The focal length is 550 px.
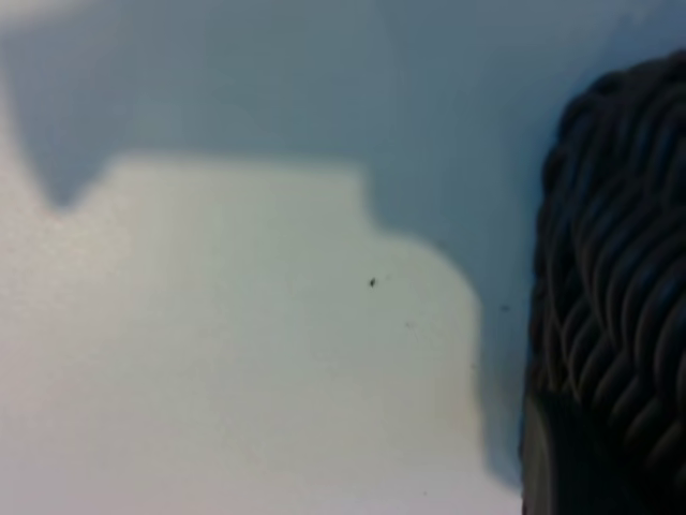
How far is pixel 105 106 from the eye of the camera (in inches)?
4.52

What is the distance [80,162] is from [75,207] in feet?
0.04

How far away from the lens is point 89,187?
122mm

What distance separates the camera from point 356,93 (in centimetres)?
12.5

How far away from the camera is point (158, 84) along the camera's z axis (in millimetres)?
115

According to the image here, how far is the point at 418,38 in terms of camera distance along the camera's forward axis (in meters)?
0.12

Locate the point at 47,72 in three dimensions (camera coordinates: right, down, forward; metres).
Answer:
(-0.059, -0.033, 0.109)

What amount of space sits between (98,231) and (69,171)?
0.61 inches

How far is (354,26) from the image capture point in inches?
4.63

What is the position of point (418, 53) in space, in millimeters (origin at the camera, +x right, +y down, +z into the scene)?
(15, -42, 124)

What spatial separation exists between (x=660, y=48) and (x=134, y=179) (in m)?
0.13

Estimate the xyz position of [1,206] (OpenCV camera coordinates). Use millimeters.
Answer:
(-75, -8, 120)

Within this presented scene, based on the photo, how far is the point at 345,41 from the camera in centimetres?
11.9

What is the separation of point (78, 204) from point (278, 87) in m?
0.05

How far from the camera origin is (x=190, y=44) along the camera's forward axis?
112 millimetres

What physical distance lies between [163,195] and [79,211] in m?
0.02

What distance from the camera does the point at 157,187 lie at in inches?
4.95
